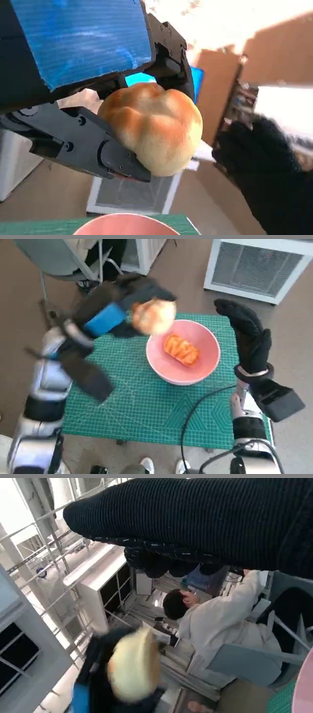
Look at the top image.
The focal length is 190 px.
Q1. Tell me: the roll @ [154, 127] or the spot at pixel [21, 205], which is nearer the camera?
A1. roll @ [154, 127]

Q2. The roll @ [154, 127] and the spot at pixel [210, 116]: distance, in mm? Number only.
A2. 3769

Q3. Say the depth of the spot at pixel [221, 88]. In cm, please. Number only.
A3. 356.1

